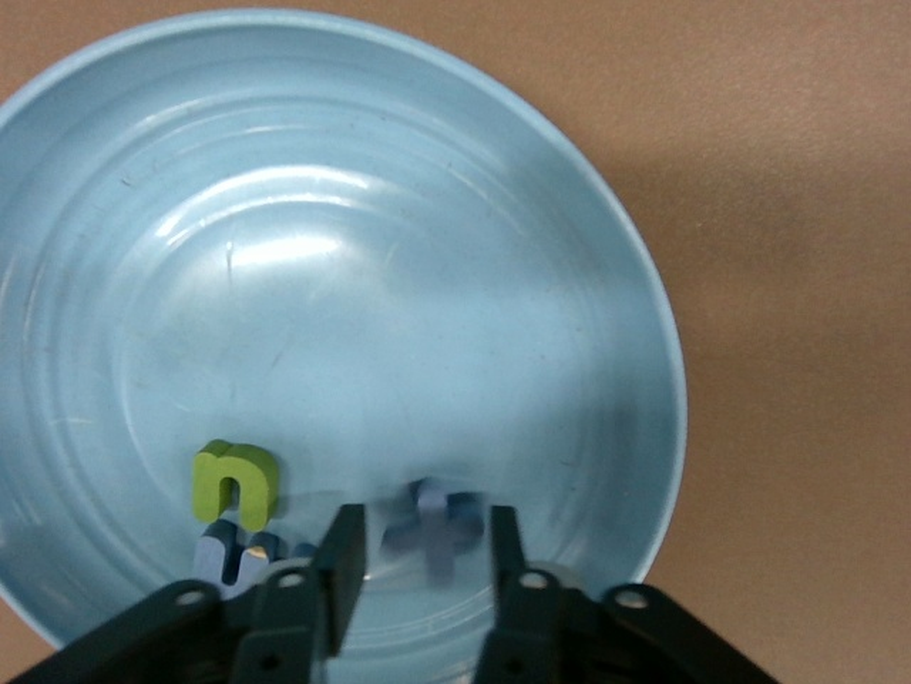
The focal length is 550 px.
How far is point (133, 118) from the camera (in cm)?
13.4
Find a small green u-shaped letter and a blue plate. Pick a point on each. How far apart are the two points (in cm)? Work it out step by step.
Small green u-shaped letter: pixel (222, 463), depth ~ 15.7 cm
Blue plate: pixel (292, 235), depth ~ 14.9 cm
Difference across the image ~ 6.7 cm
Depth difference = 15.7 - 14.9 = 0.8 cm
Distance = sqrt(difference across the image**2 + depth difference**2) = sqrt(6.7**2 + 0.8**2) = 6.7 cm
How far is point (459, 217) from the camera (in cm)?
14.5
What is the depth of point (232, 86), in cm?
13.2
